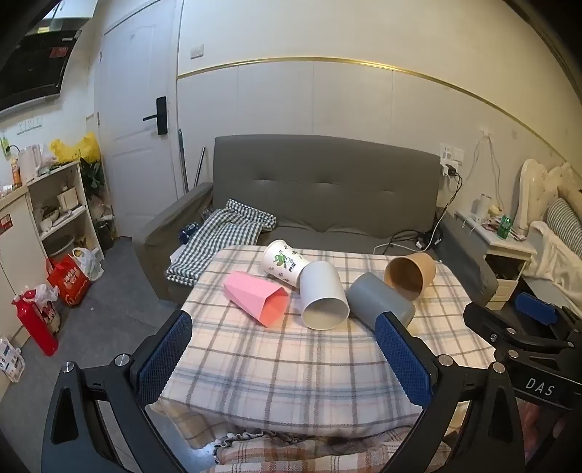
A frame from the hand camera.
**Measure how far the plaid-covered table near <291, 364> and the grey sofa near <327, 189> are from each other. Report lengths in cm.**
~87.2 centimetres

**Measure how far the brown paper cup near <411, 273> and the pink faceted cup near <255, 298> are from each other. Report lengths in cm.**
~32.2 centimetres

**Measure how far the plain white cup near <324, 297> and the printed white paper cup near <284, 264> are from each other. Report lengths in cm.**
~11.6 centimetres

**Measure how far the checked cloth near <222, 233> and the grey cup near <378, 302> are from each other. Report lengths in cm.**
~73.5 centimetres

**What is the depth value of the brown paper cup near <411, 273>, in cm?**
~40.9 centimetres

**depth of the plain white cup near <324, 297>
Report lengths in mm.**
~296 millimetres

